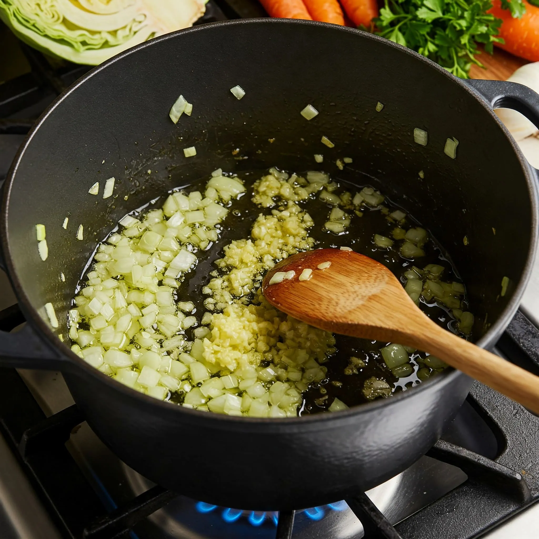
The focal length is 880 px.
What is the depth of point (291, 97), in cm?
46.6
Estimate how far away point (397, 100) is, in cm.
44.7
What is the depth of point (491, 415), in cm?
39.8
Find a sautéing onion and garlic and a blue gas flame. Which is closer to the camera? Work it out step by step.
Sautéing onion and garlic: pixel (221, 309), depth ≈ 43.8 cm
Blue gas flame: pixel (268, 515), depth ≈ 38.0 cm
Depths: 38.0 < 43.8
Closer: blue gas flame
